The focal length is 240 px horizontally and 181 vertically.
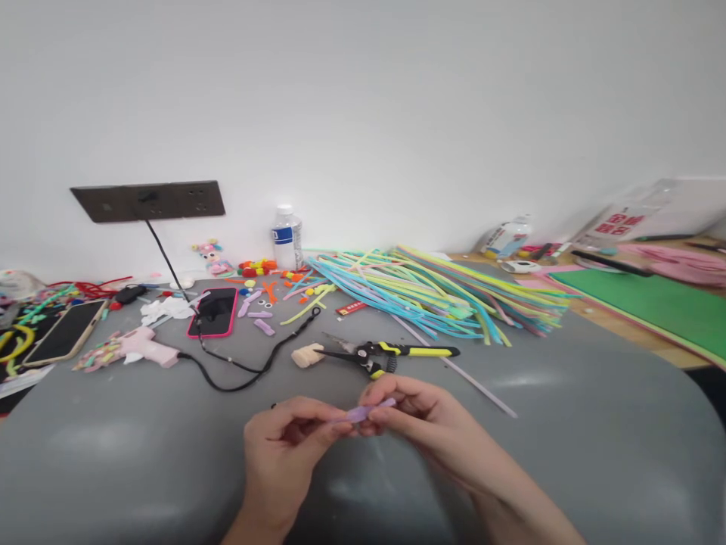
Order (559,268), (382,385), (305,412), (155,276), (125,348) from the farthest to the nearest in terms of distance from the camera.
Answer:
1. (559,268)
2. (155,276)
3. (125,348)
4. (382,385)
5. (305,412)

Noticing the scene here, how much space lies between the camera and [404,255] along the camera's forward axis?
23.51 inches

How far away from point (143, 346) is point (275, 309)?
224 mm

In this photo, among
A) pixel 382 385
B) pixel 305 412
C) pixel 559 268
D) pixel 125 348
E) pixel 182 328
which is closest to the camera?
pixel 305 412

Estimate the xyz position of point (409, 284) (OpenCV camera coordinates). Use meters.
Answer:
(0.075, 0.029, 0.482)

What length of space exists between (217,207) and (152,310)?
0.29m

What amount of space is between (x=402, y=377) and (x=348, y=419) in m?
0.07

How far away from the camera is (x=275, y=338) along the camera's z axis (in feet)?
1.16

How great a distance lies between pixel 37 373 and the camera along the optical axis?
0.22m

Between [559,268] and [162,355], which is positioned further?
[559,268]

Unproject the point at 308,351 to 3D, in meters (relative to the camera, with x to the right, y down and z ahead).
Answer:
(-0.076, 0.149, 0.329)

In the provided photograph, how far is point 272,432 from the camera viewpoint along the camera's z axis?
0.18 m

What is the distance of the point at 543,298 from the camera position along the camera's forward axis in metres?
0.45

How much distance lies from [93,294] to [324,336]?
52.9 cm

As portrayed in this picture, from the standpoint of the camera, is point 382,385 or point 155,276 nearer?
point 382,385

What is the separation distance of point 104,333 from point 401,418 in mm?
474

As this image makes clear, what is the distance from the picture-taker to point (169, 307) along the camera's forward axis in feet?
1.14

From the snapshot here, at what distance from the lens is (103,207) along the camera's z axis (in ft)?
0.98

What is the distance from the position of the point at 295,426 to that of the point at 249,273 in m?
0.39

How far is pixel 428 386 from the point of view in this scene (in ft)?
0.79

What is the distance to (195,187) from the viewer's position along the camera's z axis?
351 millimetres

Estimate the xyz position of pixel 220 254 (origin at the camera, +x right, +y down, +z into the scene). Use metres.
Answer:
(-0.315, -0.056, 0.466)

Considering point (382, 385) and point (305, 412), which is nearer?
point (305, 412)
